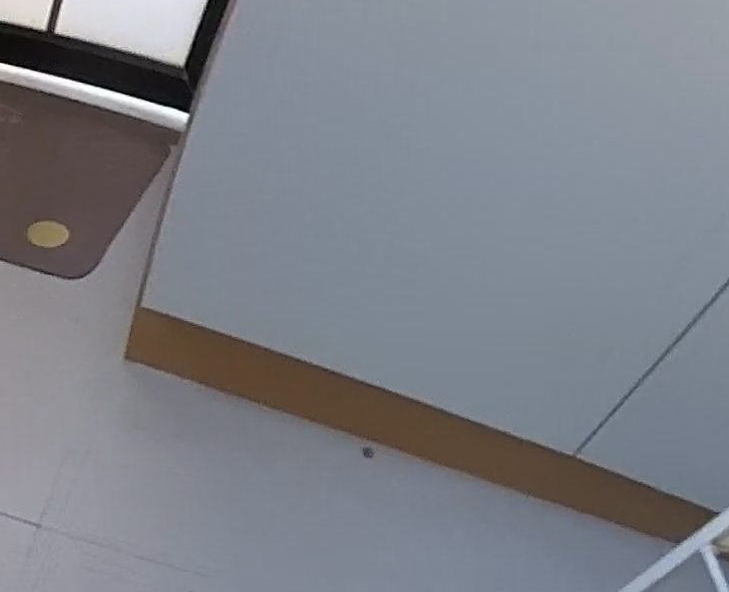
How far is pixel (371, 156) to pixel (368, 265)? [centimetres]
10.5 cm
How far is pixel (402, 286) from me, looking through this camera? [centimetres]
66.3 cm
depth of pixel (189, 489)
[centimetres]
65.9 cm
